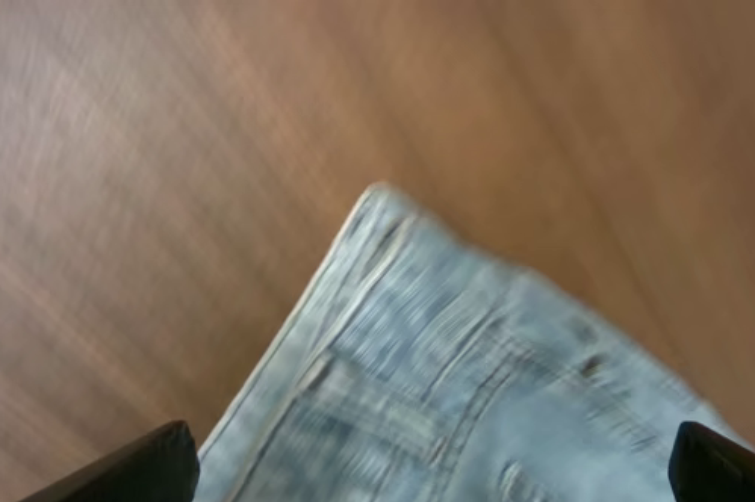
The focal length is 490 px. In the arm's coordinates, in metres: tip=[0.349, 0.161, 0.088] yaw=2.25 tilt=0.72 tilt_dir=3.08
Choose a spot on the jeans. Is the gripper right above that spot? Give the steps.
Jeans: pixel (453, 415)
Going straight down, the gripper lands at: (295, 374)
Gap right in the picture: about 0.071 m
Gap up in the picture: about -0.024 m
Picture right, in the arm's axes = (cos(yaw), sin(yaw)) = (cos(2.25), sin(2.25)) = (-0.628, 0.778)
Picture up, in the arm's axes = (-sin(yaw), cos(yaw)) = (-0.778, -0.628)
Move = gap right * picture right + gap up * picture up = 0.071 * (-0.628, 0.778) + (-0.024) * (-0.778, -0.628) = (-0.026, 0.070) m
Goal = tip + move = (0.349, 0.161) + (-0.026, 0.070) = (0.323, 0.231) m
Length of the move = sqrt((-0.026)^2 + 0.070^2) = 0.075 m
Lined up (within 0.02 m)? 0.075 >= 0.02, so no
